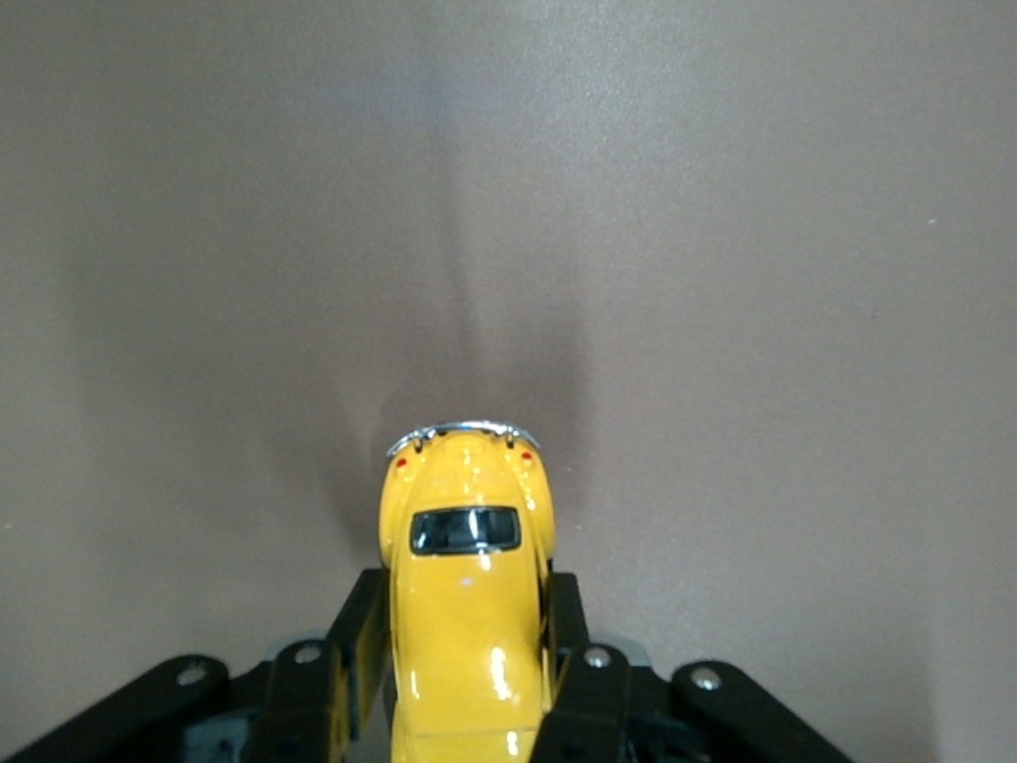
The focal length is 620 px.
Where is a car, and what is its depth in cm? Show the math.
Pixel: (467, 509)
Endpoints: (390, 591), (544, 591)
Span in the image = 544 - 390 = 154 px
Actual span ~ 3.6 cm
Depth = focal length * actual span / span in the image = 620 * 3.6 / 154 = 14.5 cm
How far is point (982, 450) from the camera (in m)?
0.179
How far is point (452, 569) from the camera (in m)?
0.141
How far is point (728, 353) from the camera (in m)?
0.175
